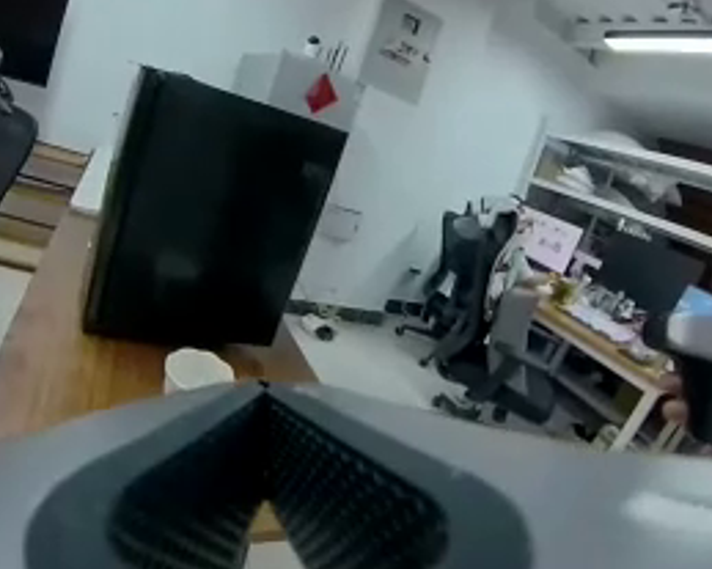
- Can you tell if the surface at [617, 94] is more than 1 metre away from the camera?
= yes
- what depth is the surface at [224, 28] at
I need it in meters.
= 1.87
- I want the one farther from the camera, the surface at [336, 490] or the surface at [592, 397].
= surface at [592, 397]
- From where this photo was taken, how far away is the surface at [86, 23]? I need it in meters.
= 1.52
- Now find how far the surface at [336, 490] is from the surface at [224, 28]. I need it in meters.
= 2.37
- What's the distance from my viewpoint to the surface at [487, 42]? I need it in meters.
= 2.65
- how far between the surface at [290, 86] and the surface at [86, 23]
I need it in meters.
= 1.16
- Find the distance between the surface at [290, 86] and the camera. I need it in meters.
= 1.69
